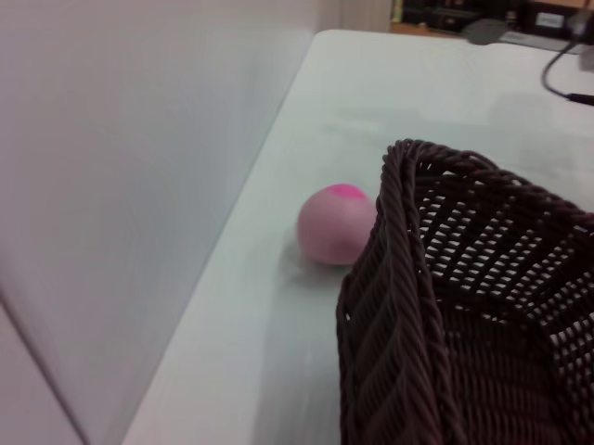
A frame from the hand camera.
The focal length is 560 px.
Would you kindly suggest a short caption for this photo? Pink round object beside a dark basket
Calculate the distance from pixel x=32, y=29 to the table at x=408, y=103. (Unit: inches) The straight-line distance between pixel x=32, y=29 and the table at x=408, y=103 is 18.3 inches.
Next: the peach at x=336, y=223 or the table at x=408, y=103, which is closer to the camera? Between the peach at x=336, y=223 and the table at x=408, y=103, the one more in the foreground is the peach.
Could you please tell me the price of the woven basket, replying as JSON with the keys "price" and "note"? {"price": null, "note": "The price can't be told from the photo."}
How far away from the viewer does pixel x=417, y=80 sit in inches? Relative to the camera, pixel x=417, y=80 sits at a depth of 25.8 inches.
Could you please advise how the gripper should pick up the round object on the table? Close around its sides slowly and gently so that it doesn't roll away or get squashed.
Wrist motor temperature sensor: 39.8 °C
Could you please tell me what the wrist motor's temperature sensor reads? The wrist motor's temperature sensor reads 39.8 °C.
